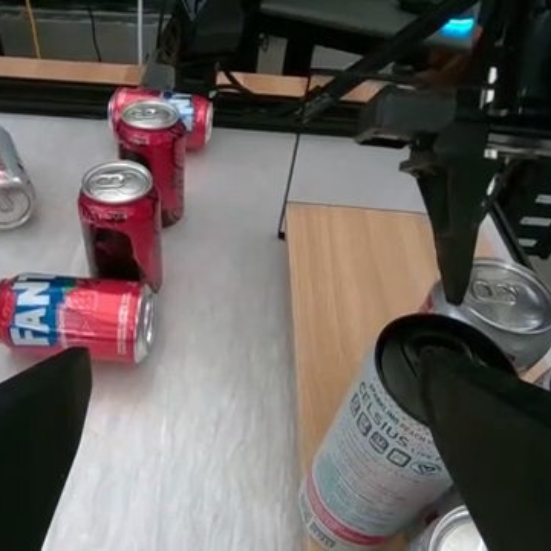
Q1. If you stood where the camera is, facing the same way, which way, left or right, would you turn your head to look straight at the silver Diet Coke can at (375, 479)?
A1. Right

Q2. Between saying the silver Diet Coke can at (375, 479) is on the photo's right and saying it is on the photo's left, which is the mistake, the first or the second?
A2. The second

